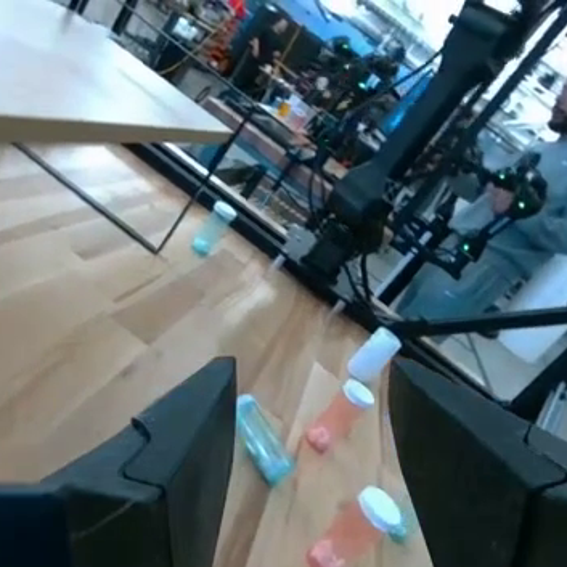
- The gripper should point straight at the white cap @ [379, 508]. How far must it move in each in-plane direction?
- Right 5.1cm / down 16.6cm.
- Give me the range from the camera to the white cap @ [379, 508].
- 30.3cm.
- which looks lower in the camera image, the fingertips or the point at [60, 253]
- The fingertips.
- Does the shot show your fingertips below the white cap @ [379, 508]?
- No.
